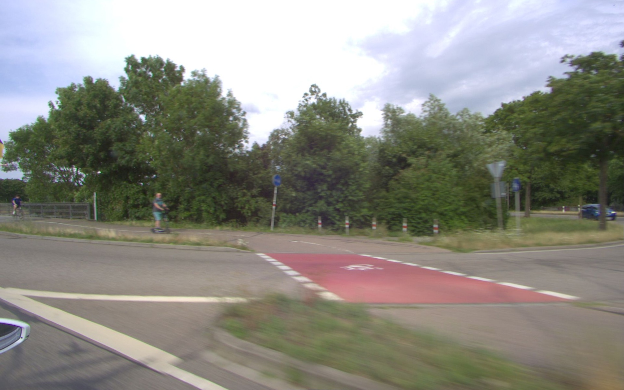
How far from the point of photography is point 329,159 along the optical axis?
16992 mm

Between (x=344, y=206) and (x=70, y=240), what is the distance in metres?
12.3

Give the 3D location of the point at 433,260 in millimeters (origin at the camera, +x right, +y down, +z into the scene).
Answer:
(3498, 1651, 9199)

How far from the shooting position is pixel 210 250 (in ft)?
36.8

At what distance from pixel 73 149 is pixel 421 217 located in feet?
65.7

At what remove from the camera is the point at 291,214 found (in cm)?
1904

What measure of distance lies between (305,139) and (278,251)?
6694 millimetres

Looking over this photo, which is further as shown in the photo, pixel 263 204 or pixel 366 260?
pixel 263 204

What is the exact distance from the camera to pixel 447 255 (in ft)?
34.1

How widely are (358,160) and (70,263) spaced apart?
39.3ft

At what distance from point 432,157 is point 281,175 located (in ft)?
30.2

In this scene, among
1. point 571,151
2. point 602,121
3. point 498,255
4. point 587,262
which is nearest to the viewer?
point 587,262

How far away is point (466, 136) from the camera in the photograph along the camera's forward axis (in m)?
23.4

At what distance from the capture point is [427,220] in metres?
17.4

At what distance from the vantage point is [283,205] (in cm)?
1837

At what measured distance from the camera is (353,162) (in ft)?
52.8

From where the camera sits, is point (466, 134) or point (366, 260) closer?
point (366, 260)

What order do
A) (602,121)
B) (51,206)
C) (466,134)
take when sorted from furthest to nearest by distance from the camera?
1. (51,206)
2. (466,134)
3. (602,121)

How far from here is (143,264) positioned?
8.02 m

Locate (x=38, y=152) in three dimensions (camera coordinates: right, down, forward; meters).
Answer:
(-18.65, -3.14, 21.71)

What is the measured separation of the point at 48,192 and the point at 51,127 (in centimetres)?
728

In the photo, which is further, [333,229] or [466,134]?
[466,134]

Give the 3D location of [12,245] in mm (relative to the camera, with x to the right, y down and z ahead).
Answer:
(-10258, 1475, 10904)
